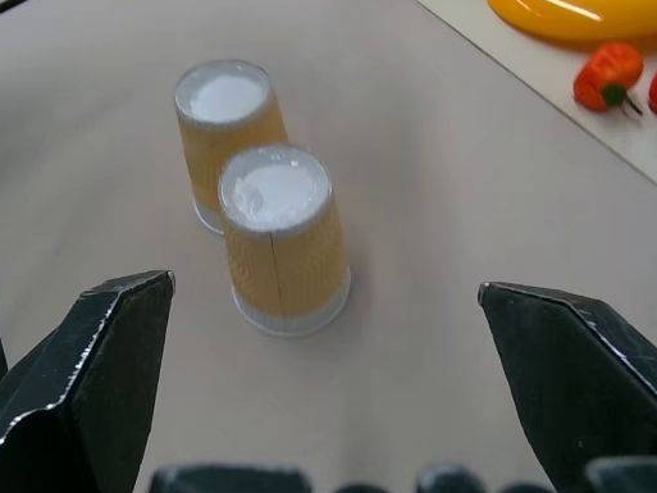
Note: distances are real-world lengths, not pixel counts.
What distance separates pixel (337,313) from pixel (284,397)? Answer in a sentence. The distance of pixel (337,313) from pixel (284,397) is about 0.055 m.
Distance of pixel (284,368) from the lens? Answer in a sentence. Measured from the camera, pixel (284,368) is 0.263 m away.
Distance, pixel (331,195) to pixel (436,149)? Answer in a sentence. A straight line from pixel (331,195) to pixel (436,149) would be 0.151 m long.
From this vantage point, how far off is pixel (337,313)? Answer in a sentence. Judging by eye, pixel (337,313) is 0.280 m from the camera.
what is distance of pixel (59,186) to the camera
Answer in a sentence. The distance from the camera to pixel (59,186) is 0.336 m.
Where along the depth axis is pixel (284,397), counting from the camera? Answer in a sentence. The range from the camera to pixel (284,397) is 0.254 m.
